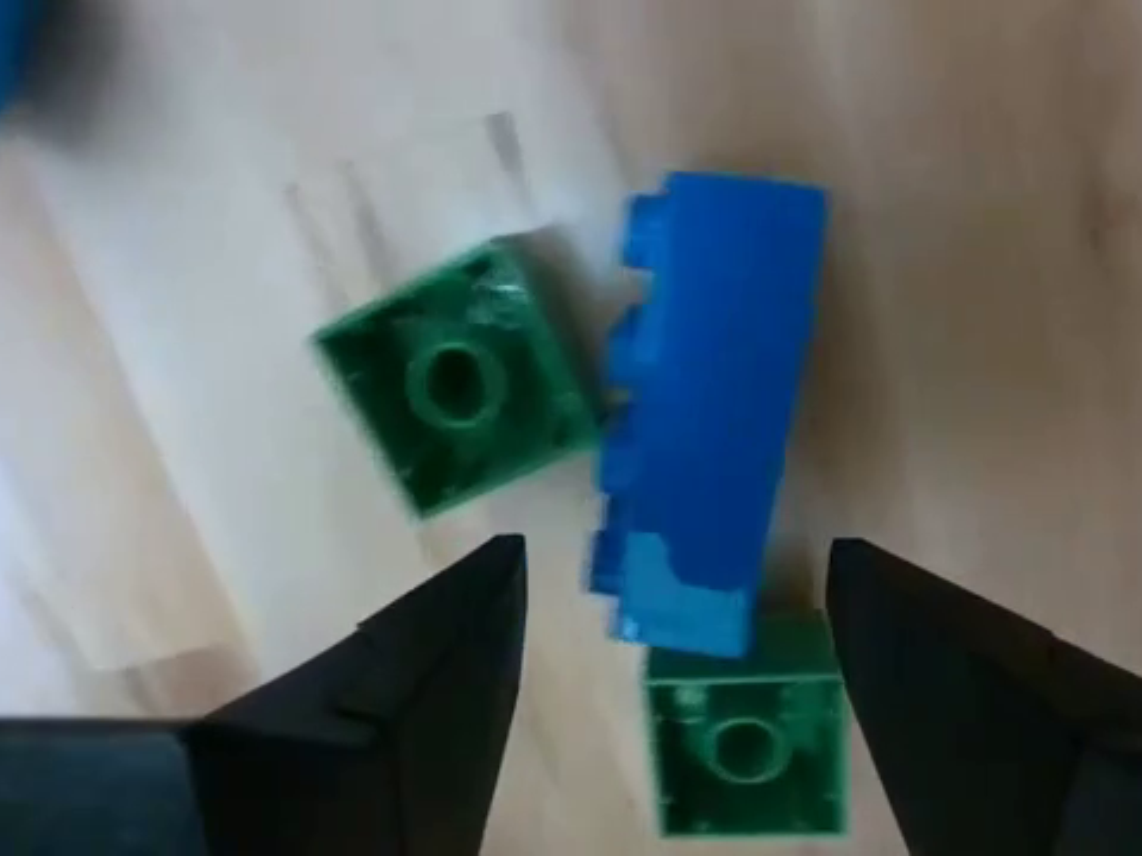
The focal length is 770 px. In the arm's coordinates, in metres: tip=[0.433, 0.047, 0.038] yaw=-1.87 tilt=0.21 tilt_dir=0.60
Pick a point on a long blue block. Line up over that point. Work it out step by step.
Long blue block: at (712, 452)
Spot straight below the gripper: (682, 567)
Offset right in the image ≈ 0.004 m
Offset up in the image ≈ 0.018 m
Image right, in the arm's axes = (cos(yaw), sin(yaw)) = (cos(-1.87), sin(-1.87)) = (-0.295, -0.956)
Image up, in the arm's axes = (-sin(yaw), cos(yaw)) = (0.956, -0.295)
Move = offset right * image right + offset up * image up = 0.004 * (-0.295, -0.956) + 0.018 * (0.956, -0.295) = (0.016, -0.009) m
New position = tip + move = (0.433, 0.047) + (0.016, -0.009) = (0.449, 0.038) m
Length of the move = sqrt(0.016^2 + (-0.009)^2) = 0.018 m
Already lined up (within 0.02 m)? 0.018 < 0.02, so yes
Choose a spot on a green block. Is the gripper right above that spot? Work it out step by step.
Green block: at (743, 750)
Spot straight below the gripper: (682, 567)
Offset right in the image ≈ 0.010 m
Offset up in the image ≈ -0.039 m
Image right, in the arm's axes = (cos(yaw), sin(yaw)) = (cos(-1.87), sin(-1.87)) = (-0.295, -0.956)
Image up, in the arm's axes = (-sin(yaw), cos(yaw)) = (0.956, -0.295)
Move = offset right * image right + offset up * image up = 0.010 * (-0.295, -0.956) + (-0.039) * (0.956, -0.295) = (-0.040, 0.002) m
New position = tip + move = (0.433, 0.047) + (-0.040, 0.002) = (0.393, 0.049) m
Length of the move = sqrt((-0.040)^2 + 0.002^2) = 0.040 m
Lined up (within 0.02 m)? 0.040 >= 0.02, so no
